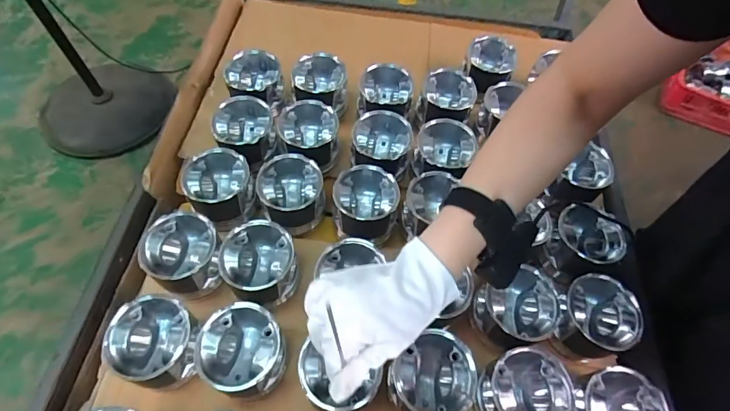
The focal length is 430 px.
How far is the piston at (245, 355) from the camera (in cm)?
51.2
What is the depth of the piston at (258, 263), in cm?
56.4
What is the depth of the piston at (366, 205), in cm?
62.6
